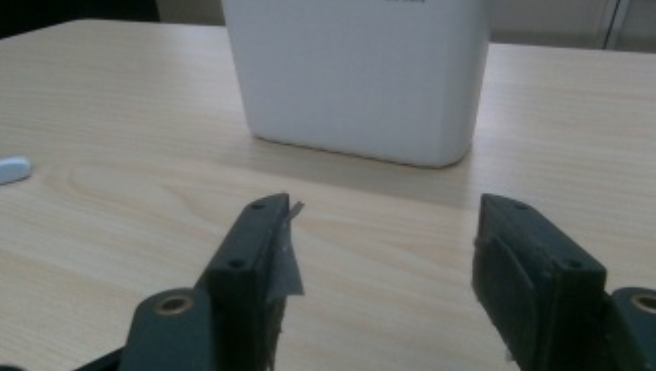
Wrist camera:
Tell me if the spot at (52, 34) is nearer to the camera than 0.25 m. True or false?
false
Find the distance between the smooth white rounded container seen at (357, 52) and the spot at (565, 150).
about 0.140 m
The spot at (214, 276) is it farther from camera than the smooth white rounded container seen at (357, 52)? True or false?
false
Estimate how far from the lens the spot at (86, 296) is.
about 0.181 m
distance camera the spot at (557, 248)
about 0.074 m
